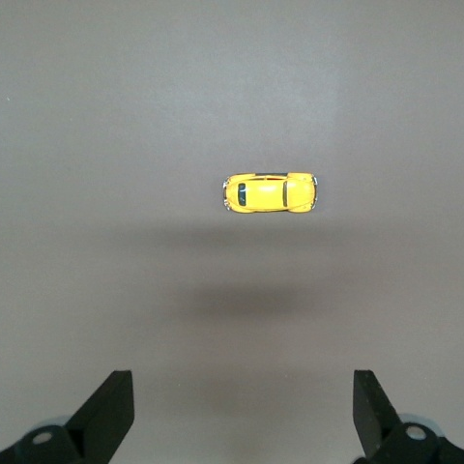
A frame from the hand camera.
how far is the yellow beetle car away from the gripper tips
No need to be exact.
Around 281 mm.
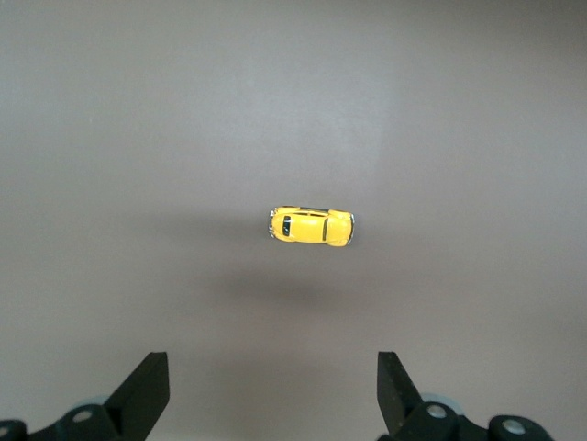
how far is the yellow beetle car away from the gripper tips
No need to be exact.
Around 284 mm.
